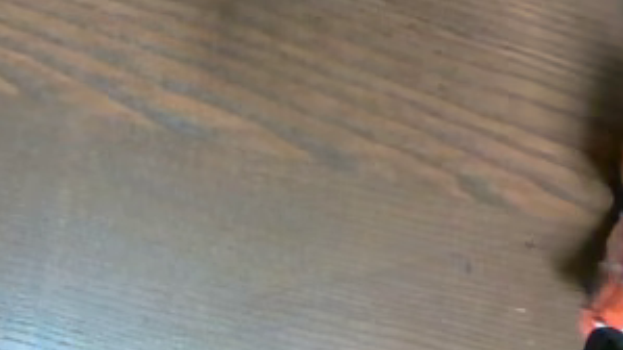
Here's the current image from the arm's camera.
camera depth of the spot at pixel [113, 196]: 34.7 centimeters
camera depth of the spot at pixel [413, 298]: 37.7 centimeters
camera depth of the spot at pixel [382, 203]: 37.6 centimeters
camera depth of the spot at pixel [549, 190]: 39.6 centimeters
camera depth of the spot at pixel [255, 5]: 36.7 centimeters
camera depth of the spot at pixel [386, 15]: 38.2 centimeters
